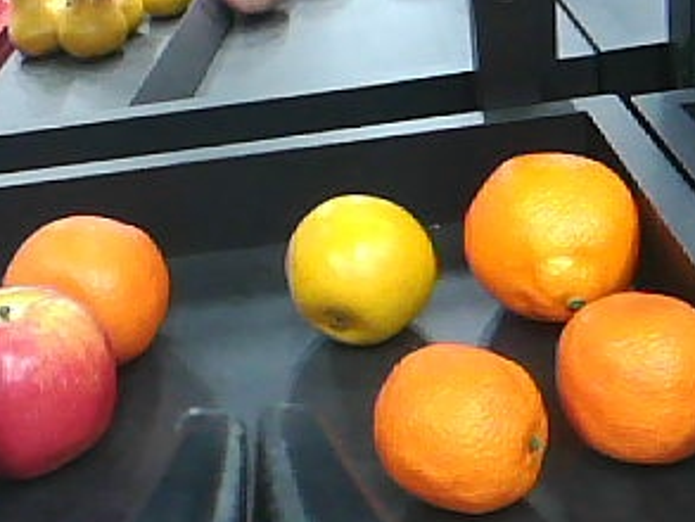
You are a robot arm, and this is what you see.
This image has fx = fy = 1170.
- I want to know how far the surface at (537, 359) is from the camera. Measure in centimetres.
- around 64.0 cm
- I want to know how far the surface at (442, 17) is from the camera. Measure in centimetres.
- around 120.5 cm
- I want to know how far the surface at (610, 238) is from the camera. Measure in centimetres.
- around 63.1 cm
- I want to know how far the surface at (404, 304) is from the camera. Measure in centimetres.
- around 64.7 cm
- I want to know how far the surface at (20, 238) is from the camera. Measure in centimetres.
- around 80.1 cm
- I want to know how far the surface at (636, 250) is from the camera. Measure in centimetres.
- around 65.2 cm
